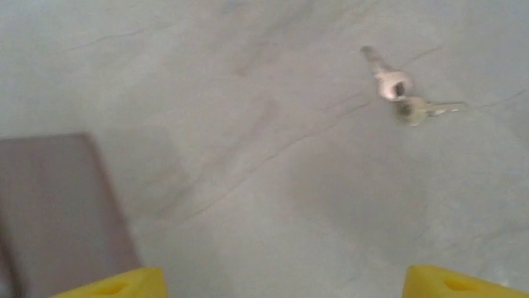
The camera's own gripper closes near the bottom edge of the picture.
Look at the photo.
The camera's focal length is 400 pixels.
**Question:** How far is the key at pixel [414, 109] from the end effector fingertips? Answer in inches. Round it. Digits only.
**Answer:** 5

